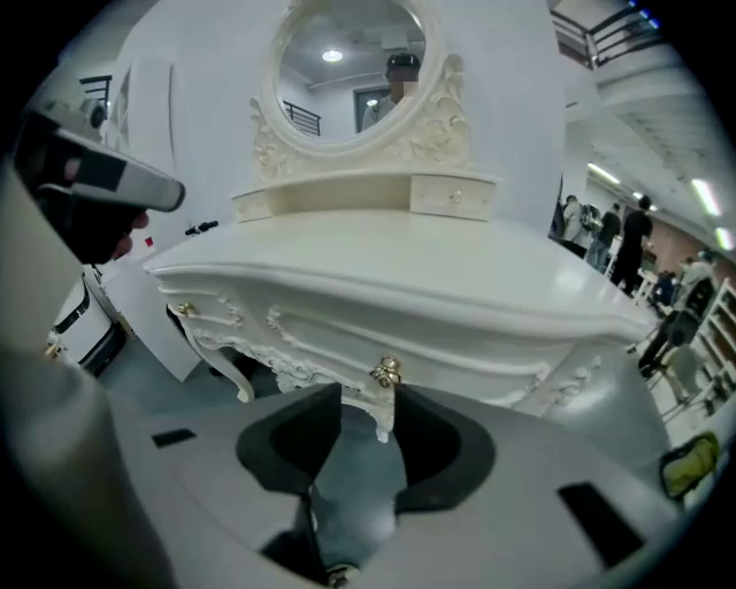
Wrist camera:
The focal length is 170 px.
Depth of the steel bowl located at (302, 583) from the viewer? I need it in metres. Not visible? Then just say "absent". absent
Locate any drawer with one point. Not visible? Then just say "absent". (345, 334)
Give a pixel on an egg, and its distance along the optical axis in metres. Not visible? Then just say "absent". absent
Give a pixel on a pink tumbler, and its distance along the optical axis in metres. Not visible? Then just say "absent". absent
